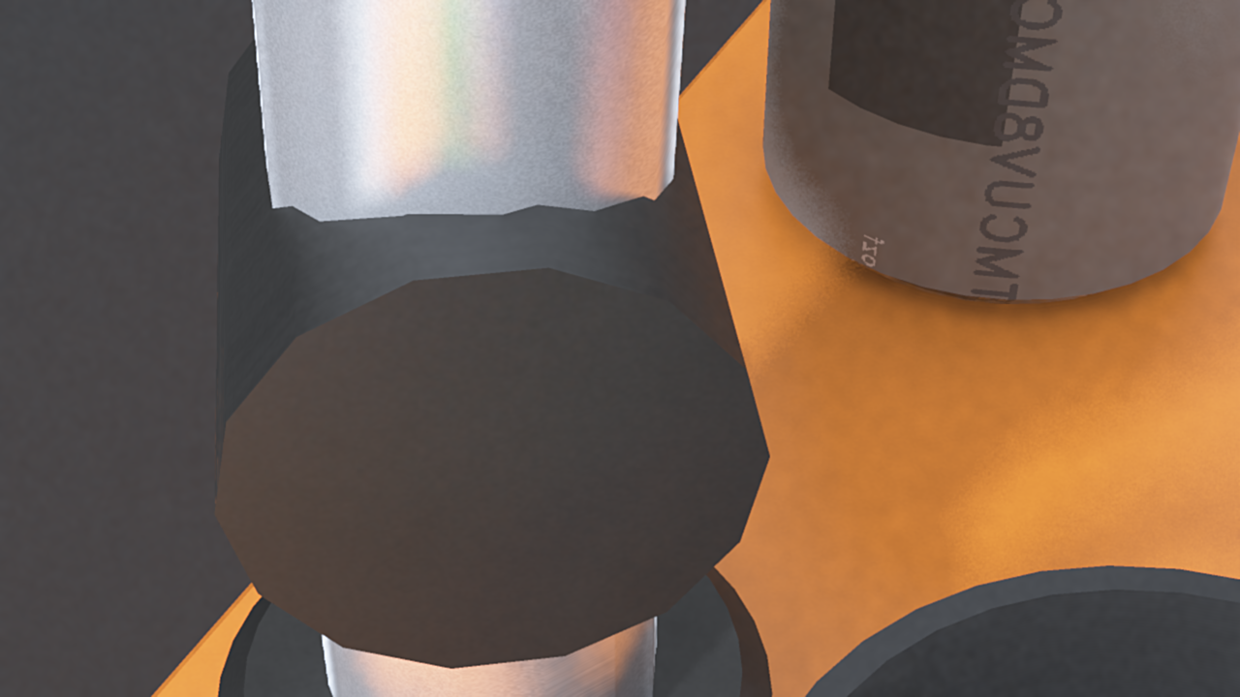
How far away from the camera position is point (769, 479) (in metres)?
0.341

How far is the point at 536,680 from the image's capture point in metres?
0.238

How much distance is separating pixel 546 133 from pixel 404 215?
16 millimetres

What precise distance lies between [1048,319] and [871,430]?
0.044 meters

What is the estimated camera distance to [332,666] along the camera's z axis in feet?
0.836

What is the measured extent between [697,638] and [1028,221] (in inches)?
4.71

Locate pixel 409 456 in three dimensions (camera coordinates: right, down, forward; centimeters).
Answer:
(-2.0, 1.0, 20.0)

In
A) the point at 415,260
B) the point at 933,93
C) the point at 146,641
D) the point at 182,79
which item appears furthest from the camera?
the point at 146,641

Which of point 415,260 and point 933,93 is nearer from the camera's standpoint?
point 415,260

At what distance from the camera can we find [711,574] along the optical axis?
0.280 meters

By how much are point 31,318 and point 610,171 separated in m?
0.375

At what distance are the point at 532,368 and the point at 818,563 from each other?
0.464 feet

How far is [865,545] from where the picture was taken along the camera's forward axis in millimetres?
330

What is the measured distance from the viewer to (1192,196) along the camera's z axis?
365 millimetres

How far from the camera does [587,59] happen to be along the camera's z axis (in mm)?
186

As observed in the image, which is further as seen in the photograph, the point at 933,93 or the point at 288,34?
the point at 933,93

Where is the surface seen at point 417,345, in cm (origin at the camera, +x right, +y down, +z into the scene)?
(-1.9, 0.0, 19.1)

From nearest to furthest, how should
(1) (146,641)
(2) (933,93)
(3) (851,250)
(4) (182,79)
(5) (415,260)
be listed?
(5) (415,260) < (2) (933,93) < (3) (851,250) < (4) (182,79) < (1) (146,641)

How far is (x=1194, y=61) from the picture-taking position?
13.45 inches

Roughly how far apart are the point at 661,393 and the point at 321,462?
3.3 centimetres

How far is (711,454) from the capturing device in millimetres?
205

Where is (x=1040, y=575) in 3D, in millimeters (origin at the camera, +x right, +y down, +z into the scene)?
(39, 21, 193)

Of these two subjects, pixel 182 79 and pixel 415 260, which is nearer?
pixel 415 260
